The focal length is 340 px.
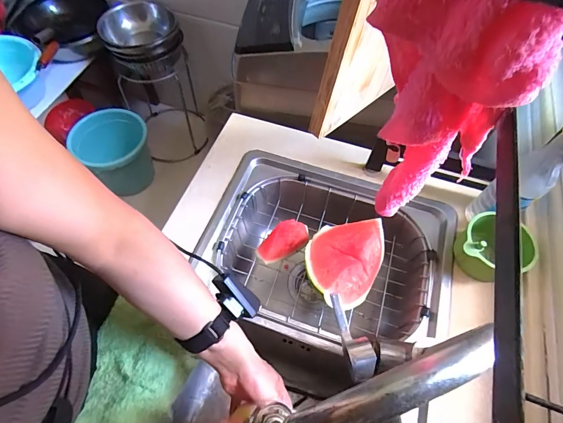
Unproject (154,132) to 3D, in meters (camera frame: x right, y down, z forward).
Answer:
(-0.756, -0.472, 1.989)

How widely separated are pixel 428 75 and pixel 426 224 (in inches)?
20.92

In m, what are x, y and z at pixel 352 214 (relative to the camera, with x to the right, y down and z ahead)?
(0.141, 0.006, 0.678)

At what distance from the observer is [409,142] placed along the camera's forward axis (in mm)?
171

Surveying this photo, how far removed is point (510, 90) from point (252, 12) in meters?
0.729

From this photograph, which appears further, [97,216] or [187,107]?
[187,107]

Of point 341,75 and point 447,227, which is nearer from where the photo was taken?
point 341,75

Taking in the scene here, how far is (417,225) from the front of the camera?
2.083 feet

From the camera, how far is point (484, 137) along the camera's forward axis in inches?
6.21

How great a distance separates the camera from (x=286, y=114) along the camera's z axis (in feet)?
2.447

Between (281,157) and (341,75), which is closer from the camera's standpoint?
(341,75)

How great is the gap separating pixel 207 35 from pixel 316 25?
62.5cm

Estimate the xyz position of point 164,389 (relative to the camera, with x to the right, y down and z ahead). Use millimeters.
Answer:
(-168, 255, 481)

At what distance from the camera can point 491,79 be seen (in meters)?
0.130

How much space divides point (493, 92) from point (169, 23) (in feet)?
5.277

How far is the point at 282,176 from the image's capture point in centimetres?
67.8

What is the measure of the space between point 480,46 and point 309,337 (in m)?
0.473

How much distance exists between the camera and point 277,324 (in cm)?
52.8

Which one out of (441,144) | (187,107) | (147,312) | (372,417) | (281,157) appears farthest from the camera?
(187,107)

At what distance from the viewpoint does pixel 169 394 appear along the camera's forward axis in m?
0.489

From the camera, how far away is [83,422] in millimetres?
441

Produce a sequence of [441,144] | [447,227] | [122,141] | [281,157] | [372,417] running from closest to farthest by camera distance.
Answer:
1. [441,144]
2. [372,417]
3. [447,227]
4. [281,157]
5. [122,141]

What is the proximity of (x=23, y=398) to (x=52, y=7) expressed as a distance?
168.0cm
